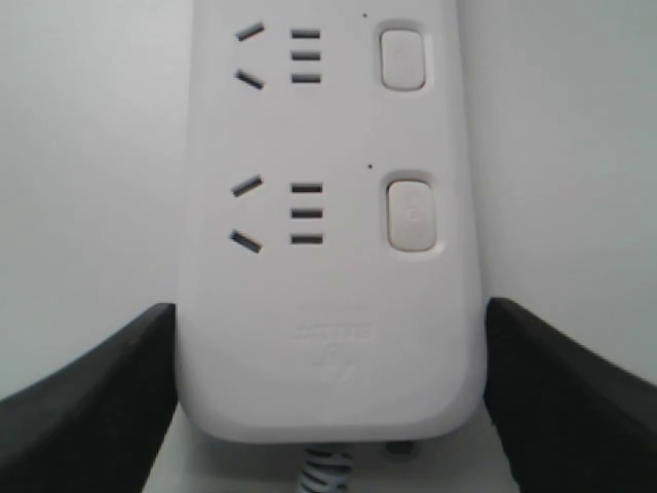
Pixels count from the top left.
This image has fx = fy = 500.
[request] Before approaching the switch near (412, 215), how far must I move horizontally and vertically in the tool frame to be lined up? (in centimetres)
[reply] right by 1.8 cm, up by 3.4 cm
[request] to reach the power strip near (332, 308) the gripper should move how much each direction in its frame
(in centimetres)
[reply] left by 0.1 cm, up by 1.7 cm, back by 0.6 cm
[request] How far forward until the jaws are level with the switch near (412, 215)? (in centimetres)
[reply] 0.7 cm
